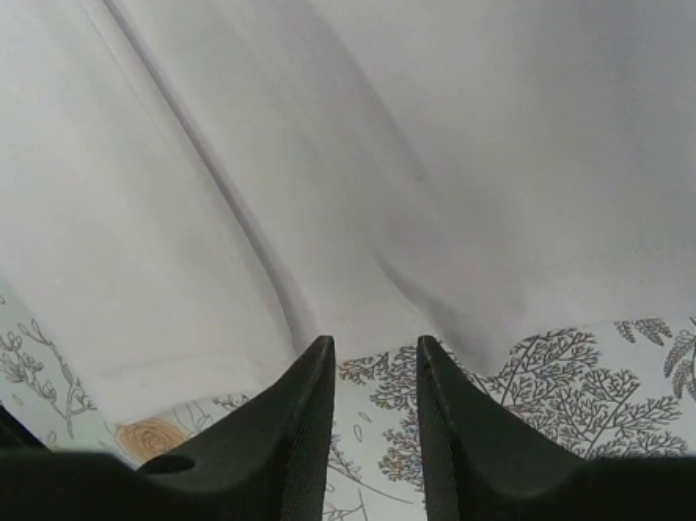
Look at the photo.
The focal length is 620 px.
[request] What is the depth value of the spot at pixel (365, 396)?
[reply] 215 millimeters
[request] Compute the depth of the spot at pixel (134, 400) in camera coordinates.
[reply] 253 millimeters
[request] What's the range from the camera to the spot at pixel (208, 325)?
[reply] 217 millimeters
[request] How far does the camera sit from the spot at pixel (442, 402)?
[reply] 98 millimeters
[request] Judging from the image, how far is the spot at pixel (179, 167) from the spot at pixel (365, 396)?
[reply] 98 millimeters
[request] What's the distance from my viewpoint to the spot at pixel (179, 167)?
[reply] 182 millimeters
